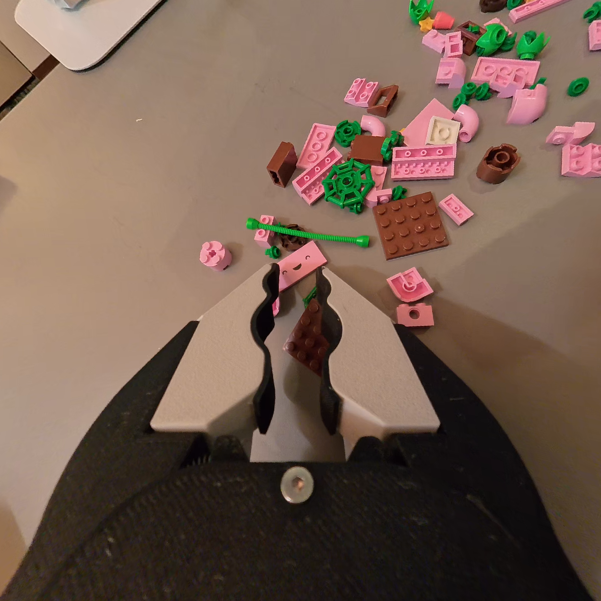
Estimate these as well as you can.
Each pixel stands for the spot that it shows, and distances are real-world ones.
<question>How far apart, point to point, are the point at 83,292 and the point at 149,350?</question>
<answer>approximately 69 mm</answer>
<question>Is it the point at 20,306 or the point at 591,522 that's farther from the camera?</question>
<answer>the point at 20,306</answer>
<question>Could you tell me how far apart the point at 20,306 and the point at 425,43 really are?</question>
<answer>approximately 326 mm</answer>
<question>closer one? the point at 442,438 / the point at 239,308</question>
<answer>the point at 442,438</answer>
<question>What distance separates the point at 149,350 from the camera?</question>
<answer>approximately 168 mm</answer>
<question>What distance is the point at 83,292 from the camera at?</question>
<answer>approximately 188 mm</answer>
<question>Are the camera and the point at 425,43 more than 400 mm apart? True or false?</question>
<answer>false</answer>
